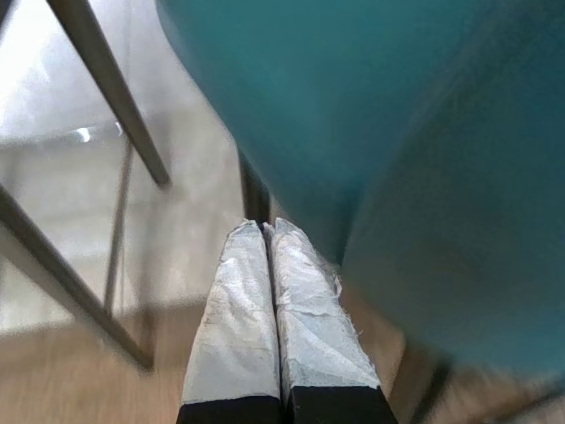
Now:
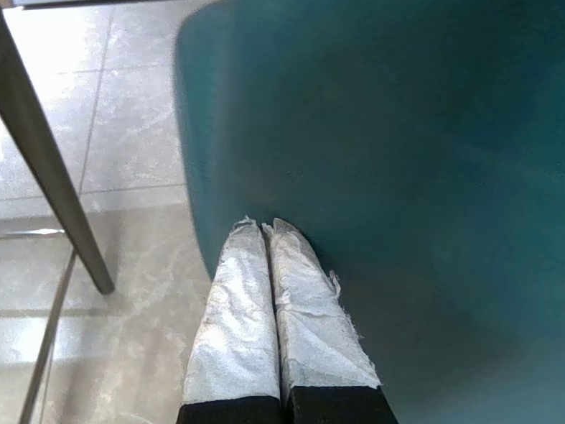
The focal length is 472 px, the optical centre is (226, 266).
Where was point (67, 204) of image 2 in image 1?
[118, 93]
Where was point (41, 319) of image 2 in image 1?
[108, 214]
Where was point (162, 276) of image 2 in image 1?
[214, 164]
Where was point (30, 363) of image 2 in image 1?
[104, 253]
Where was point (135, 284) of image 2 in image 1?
[189, 175]
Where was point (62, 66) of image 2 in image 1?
out of view
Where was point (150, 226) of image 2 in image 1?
[196, 120]
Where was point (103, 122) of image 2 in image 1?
[137, 29]
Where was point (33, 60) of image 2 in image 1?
out of view
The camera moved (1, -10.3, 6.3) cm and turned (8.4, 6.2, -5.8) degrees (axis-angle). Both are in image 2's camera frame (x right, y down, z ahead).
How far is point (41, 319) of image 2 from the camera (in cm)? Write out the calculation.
Same point in image 1: (108, 214)
Lens distortion: small
With the camera's turn undone = (108, 214) rotated by (-8.4, -6.2, 5.8) degrees = (56, 268)
Disparity in y = 268 - 319 = -51 px
Pixels from centre = 268 - 266 = 2 px
Depth = (focal length * move down - pixels from centre * move ahead) / disparity = (472 * (-10.3) - 2 * 6.3) / (-51) = (-4861.6 - 12.6) / (-51) = -4874.2 / (-51) = 95.6 cm
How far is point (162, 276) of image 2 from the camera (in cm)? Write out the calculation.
Same point in image 1: (214, 164)
Lens distortion: small
With the camera's turn undone = (214, 164) rotated by (-8.4, -6.2, 5.8) degrees = (170, 231)
Disparity in y = 231 - 276 = -45 px
Pixels from centre = 231 - 266 = -35 px
Depth = (focal length * move down - pixels from centre * move ahead) / disparity = (472 * (-10.3) - (-35) * 6.3) / (-45) = (-4861.6 - (-220.5)) / (-45) = -4641.1 / (-45) = 103.1 cm
